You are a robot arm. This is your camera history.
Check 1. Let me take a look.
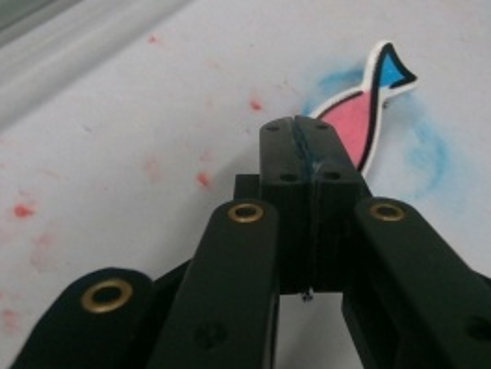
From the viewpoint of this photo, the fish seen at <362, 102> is 12.5 cm away.
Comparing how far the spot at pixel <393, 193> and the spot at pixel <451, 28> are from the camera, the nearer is the spot at pixel <393, 193>.
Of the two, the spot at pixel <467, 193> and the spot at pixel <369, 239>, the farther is the spot at pixel <467, 193>.
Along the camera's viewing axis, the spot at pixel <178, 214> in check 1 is 10.8 cm out.
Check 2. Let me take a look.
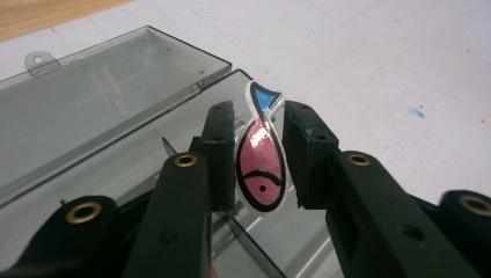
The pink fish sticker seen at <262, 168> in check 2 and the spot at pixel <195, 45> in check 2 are 17.8 cm apart.
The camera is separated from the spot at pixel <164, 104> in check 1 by 12.2 cm.
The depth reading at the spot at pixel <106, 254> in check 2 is 5.5 cm.
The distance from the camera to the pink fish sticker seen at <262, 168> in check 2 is 9.2 cm.
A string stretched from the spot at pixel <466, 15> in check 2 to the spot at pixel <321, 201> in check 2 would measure 38.6 cm.
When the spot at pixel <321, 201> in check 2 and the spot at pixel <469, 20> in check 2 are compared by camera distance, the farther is the spot at pixel <469, 20> in check 2.
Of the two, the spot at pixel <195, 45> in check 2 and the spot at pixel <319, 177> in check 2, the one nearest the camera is the spot at pixel <319, 177> in check 2.
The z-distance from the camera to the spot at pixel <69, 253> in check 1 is 10.2 cm.
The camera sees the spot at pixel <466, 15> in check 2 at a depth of 31.6 cm.
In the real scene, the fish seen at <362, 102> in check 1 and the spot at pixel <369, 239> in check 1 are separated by 6.9 cm, point to point.
